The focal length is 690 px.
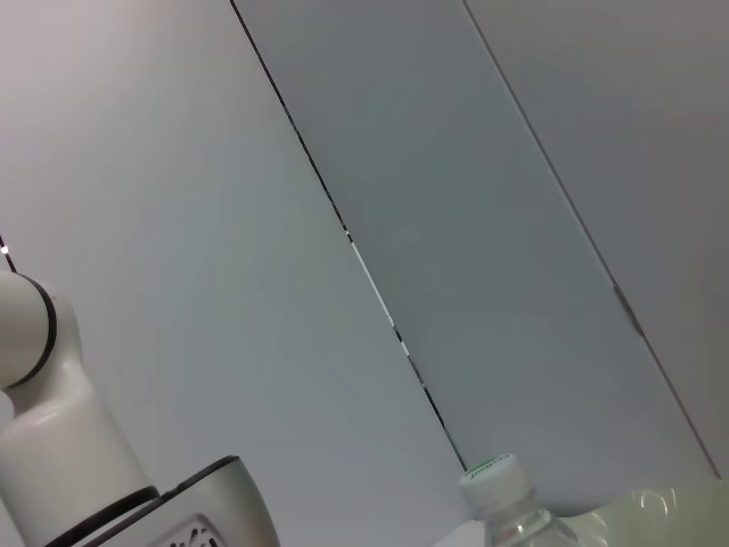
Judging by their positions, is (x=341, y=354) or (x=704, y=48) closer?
(x=704, y=48)

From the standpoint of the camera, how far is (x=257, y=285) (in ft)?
2.91

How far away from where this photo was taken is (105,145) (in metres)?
0.86

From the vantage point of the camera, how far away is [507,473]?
12.83 inches

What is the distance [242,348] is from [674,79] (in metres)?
0.57

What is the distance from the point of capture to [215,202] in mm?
892

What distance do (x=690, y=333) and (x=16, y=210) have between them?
71.6 cm

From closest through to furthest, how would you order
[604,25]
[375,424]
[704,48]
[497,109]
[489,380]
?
[704,48]
[604,25]
[497,109]
[489,380]
[375,424]

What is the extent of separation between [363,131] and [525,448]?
417 mm

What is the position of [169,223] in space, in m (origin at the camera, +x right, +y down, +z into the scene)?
(-0.253, -0.063, 0.862)

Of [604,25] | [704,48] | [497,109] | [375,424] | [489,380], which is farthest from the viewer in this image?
[375,424]

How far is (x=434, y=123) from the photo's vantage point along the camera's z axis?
713 millimetres

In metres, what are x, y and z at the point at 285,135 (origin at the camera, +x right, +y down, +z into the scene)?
(-0.120, -0.194, 0.956)

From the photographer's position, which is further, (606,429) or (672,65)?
(606,429)

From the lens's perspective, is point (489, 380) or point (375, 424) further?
point (375, 424)

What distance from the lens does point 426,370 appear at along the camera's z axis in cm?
92.0

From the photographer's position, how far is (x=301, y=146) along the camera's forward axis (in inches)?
37.87

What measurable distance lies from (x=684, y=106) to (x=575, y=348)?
0.26 m

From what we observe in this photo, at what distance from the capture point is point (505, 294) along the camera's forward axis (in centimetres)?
72.0

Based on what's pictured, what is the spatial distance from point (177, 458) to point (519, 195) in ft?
1.60

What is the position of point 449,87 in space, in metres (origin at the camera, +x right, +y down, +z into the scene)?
(0.075, -0.183, 0.674)

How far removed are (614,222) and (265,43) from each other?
23.02 inches

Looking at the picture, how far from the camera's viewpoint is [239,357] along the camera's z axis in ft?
2.80
